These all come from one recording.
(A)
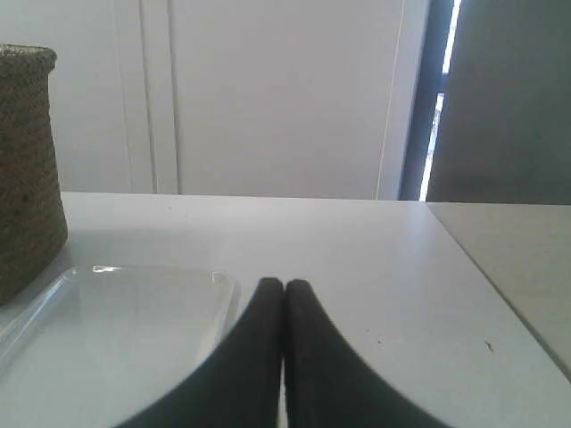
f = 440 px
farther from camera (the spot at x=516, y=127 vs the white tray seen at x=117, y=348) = the spot at x=516, y=127
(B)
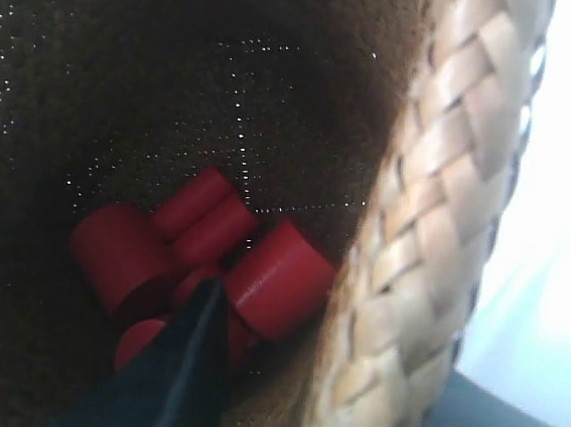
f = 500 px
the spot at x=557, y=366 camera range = 32 centimeters
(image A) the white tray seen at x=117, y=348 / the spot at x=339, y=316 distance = 21 centimeters
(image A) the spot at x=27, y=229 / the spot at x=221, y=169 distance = 62 centimeters
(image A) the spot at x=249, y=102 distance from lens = 99 centimeters
